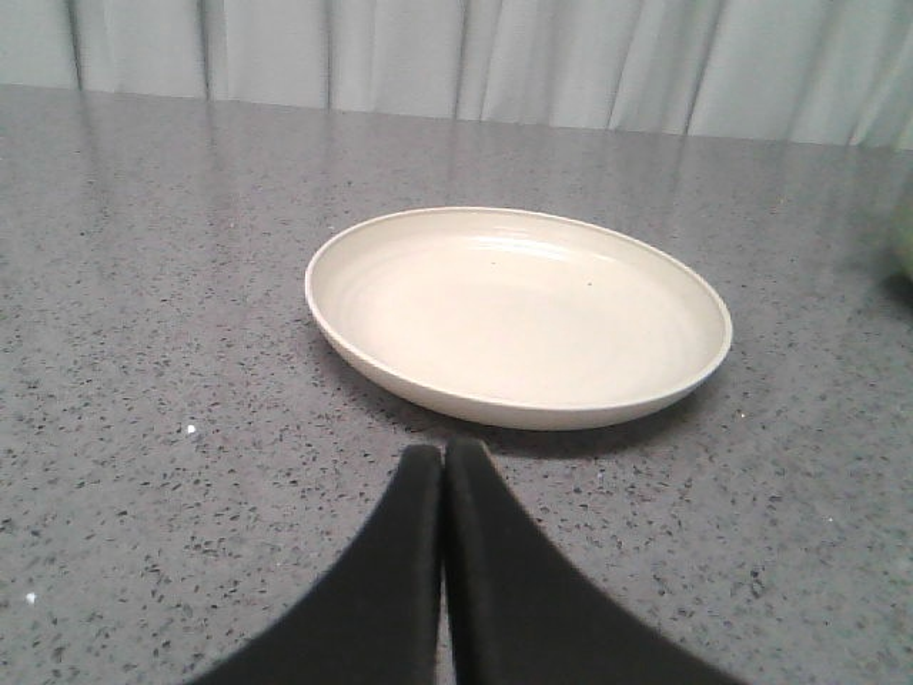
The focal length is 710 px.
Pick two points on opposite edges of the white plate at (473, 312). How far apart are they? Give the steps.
Real size ≈ 18.2 cm
Endpoints: (305, 288), (728, 349)
Apparent size = √((728 − 305)² + (349 − 288)²) = 427 px
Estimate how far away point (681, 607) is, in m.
0.215
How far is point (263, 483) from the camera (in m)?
0.246
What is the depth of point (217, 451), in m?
0.259
